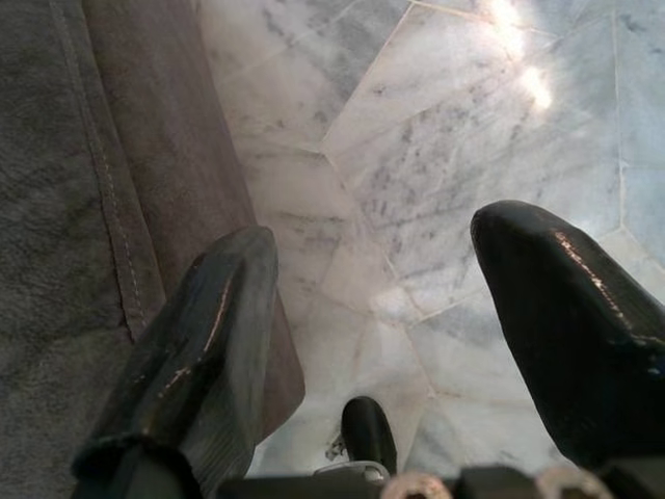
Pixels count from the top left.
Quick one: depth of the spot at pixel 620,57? 664 mm
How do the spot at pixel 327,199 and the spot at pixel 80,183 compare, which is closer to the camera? the spot at pixel 80,183
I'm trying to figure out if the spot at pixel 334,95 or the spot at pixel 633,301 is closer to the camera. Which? the spot at pixel 633,301
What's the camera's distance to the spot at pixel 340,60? 770 mm
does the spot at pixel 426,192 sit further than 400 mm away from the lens yes
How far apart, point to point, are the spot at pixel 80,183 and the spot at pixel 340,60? 663 mm
